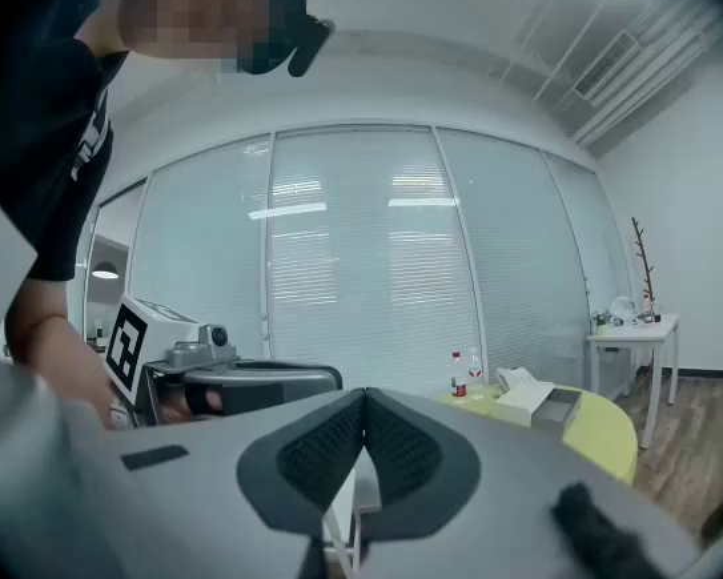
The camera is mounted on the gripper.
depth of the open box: 18.5 inches
